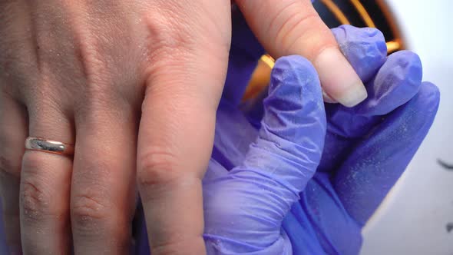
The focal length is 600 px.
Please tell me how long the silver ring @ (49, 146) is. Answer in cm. 1.9
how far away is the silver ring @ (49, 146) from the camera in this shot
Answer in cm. 23.6
